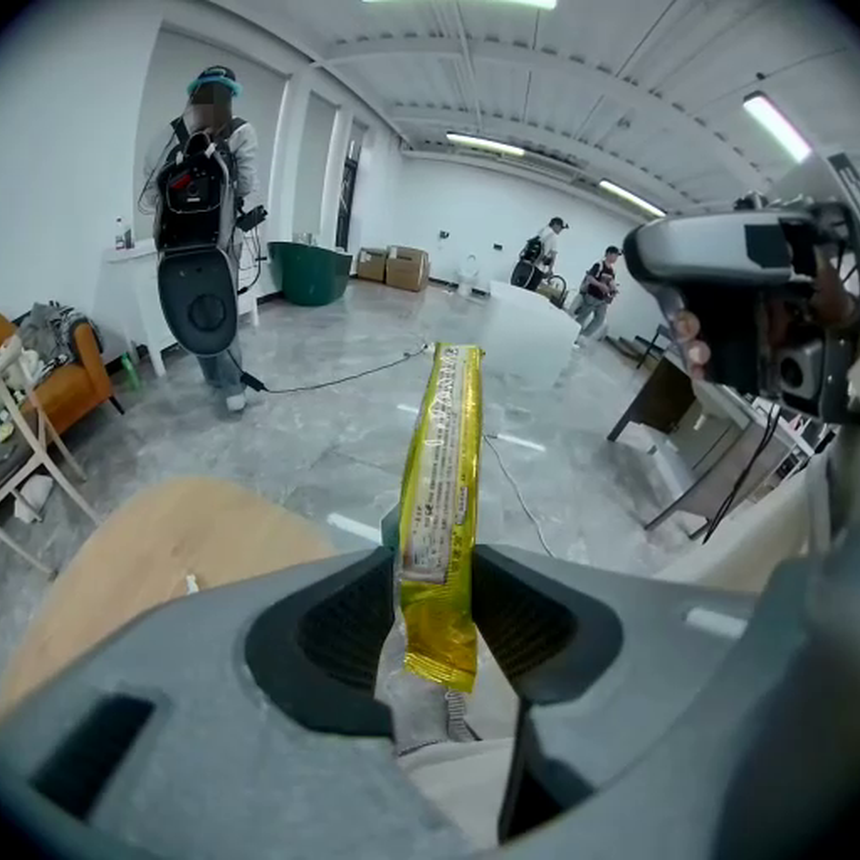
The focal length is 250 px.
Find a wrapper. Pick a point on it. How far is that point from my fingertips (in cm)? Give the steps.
Where the fingertips would meet: pixel (447, 536), depth ≈ 11.0 cm
Wrapper: pixel (444, 503), depth ≈ 11.3 cm
Forward = object depth − fingertip depth = 11.3 − 11.0 = 0.3 cm
Right of the fingertips ≈ -0.2 cm
Down from the fingertips ≈ -1.5 cm
Total distance = √(forward² + right² + down²) = √(0.3² + (-0.2)² + (-1.5)²) = 1.5 cm
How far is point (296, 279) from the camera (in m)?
2.22
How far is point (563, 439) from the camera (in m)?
1.52
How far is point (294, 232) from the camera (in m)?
2.51
